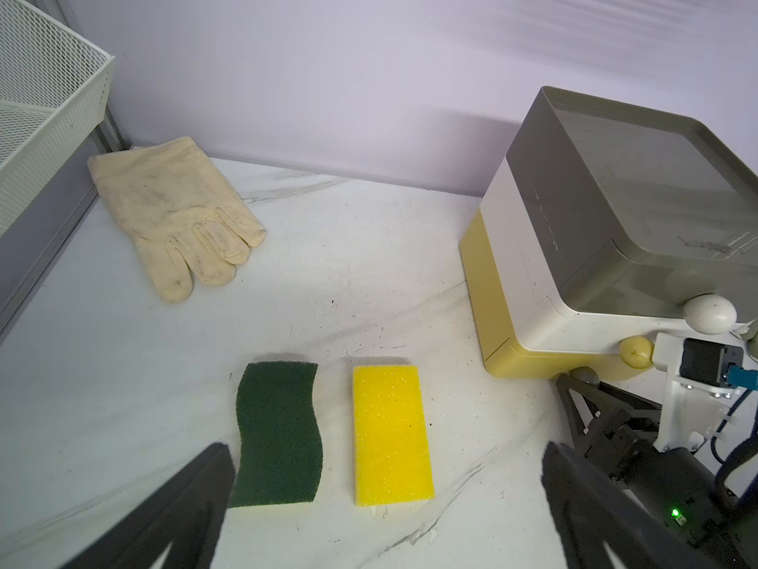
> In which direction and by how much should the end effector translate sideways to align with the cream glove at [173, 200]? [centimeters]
For the cream glove at [173, 200]: 27.8 cm left.
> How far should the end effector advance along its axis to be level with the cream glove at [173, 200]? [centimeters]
About 34.5 cm.
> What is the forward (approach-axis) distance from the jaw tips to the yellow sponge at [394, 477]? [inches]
Something like 4.5 in.
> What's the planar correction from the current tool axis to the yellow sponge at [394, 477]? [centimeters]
It's 0.3 cm right and 18.5 cm down.
